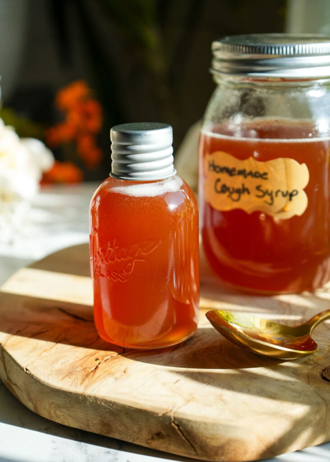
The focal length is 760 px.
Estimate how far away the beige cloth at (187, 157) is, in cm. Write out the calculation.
Edges: (200, 120), (196, 194)
Actual size ≈ 6.0 cm
Apparent size = √((200 - 196)² + (194 - 120)²) = 74 px
Depth = focal length × actual size / apparent size = 760 × 6.0 / 74 = 61.6 cm
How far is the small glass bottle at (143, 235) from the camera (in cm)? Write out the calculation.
Edges: (143, 123), (142, 349)
Actual size ≈ 10.3 cm
Apparent size = √((143 - 142)² + (349 - 123)²) = 226 px
Depth = focal length × actual size / apparent size = 760 × 10.3 / 226 = 34.6 cm
